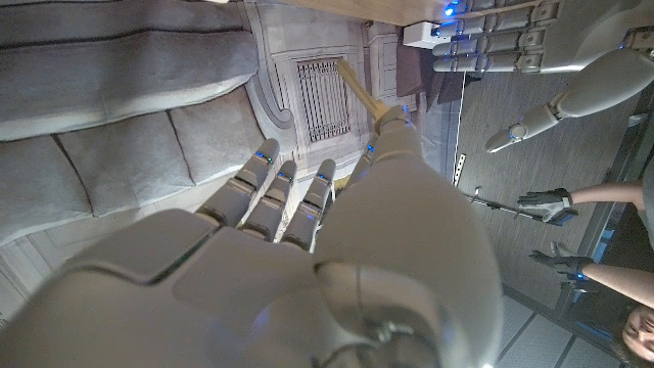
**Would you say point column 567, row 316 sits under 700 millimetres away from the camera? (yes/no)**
no

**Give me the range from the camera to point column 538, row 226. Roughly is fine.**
about 1479 millimetres

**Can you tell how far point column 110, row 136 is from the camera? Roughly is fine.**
about 409 millimetres

